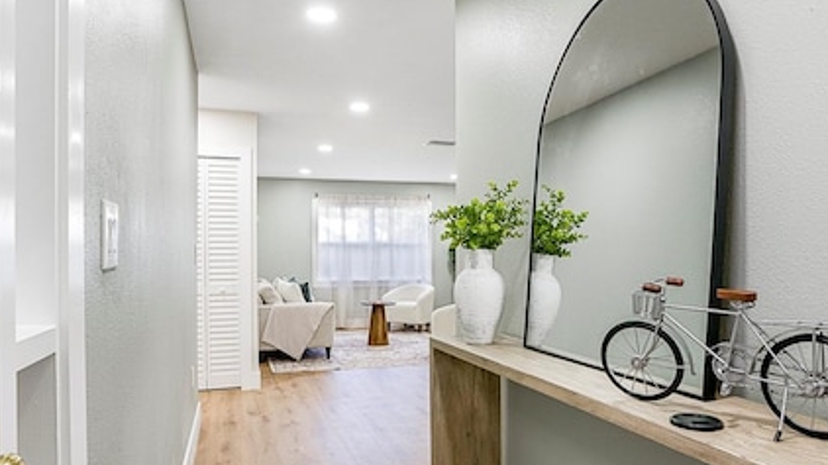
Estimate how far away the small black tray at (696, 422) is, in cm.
106.5
